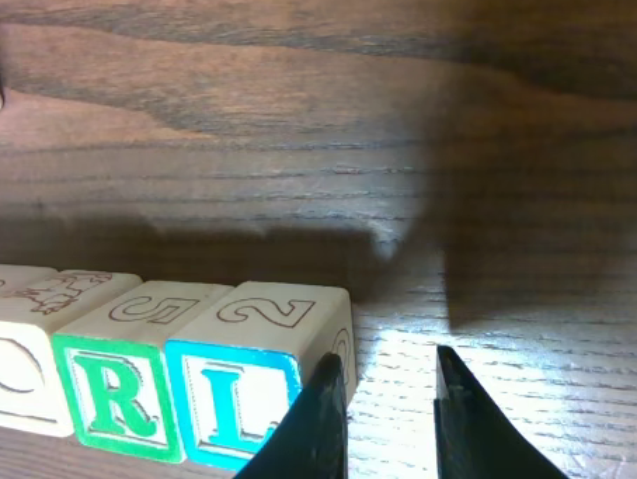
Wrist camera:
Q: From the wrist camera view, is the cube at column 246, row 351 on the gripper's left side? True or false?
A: True
